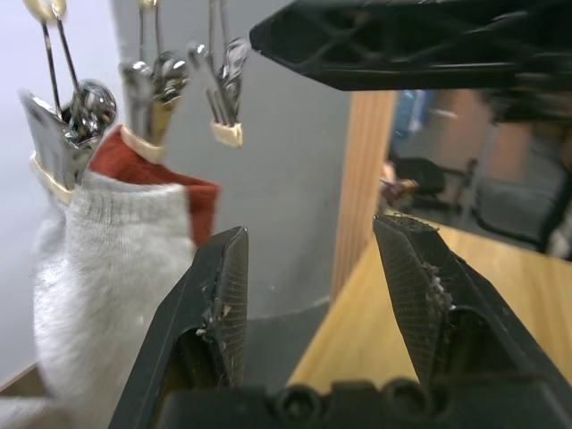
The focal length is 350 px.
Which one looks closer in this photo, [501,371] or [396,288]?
[501,371]

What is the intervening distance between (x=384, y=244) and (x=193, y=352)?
2.34 inches

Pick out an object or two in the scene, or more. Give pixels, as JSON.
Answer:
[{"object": "grey sock", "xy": [99, 269]}]

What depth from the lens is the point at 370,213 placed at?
17.77 inches

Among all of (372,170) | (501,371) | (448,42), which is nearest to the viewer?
(501,371)

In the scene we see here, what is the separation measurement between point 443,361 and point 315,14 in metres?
0.09

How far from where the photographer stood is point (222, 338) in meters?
0.07

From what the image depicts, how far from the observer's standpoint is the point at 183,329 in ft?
0.21

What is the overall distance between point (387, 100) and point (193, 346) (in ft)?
1.23

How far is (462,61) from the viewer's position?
8.8 centimetres

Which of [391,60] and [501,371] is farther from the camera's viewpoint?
[391,60]

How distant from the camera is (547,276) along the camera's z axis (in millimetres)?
409

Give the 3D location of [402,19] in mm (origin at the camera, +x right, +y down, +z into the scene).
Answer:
(28, -48, 87)

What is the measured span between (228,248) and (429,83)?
6.7 cm

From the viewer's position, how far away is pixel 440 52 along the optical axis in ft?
0.29

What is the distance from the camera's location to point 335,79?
0.332 ft

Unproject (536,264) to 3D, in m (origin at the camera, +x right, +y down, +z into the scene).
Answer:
(0.305, 0.064, 0.429)

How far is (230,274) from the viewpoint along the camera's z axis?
0.08 metres
